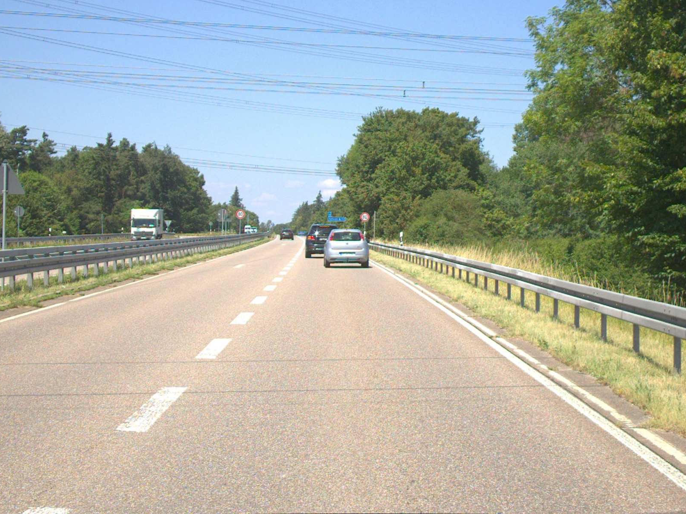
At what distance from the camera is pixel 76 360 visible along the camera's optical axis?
1651 cm

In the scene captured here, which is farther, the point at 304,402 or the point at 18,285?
the point at 18,285

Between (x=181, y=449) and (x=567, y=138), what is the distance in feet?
89.2

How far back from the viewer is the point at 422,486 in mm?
8561

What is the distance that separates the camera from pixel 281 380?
47.9 feet

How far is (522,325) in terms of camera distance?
22102 mm

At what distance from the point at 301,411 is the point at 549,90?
27362 mm

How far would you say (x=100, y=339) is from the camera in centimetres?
1948

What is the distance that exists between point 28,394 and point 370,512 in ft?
19.8

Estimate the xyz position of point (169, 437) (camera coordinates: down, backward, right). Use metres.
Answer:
(1.29, -10.57, -1.25)

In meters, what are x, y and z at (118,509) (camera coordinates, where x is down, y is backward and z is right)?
(1.34, -7.89, -1.20)

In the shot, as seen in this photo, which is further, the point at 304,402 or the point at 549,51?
the point at 549,51

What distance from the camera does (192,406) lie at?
1235 cm

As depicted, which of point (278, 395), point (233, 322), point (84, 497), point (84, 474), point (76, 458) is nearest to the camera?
point (84, 497)

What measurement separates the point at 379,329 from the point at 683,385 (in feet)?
27.7

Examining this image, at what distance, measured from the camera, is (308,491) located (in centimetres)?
845

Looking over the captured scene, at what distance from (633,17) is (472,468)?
22.9 meters

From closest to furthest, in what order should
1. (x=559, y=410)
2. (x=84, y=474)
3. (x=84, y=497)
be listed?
(x=84, y=497) → (x=84, y=474) → (x=559, y=410)

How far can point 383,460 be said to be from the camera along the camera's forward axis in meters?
9.60

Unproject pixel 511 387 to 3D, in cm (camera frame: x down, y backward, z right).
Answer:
(123, -1395, 161)

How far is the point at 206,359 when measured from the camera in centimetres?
1685

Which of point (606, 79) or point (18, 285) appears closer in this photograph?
point (18, 285)

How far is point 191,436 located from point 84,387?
3.47m
